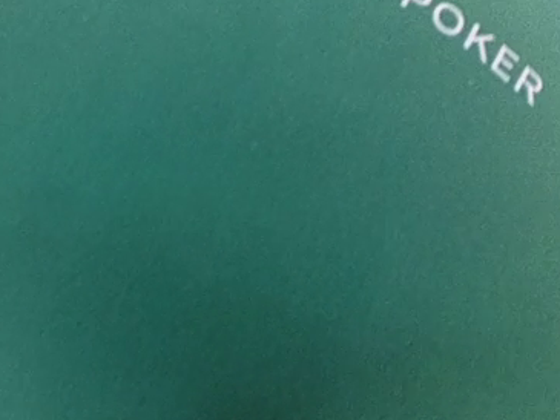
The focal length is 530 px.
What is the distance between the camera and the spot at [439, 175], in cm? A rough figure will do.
12 cm.
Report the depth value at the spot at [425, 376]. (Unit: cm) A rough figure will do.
11 cm.
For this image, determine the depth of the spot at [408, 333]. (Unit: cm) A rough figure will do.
11 cm.
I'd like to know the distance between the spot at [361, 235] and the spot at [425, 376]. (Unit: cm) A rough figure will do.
3 cm.
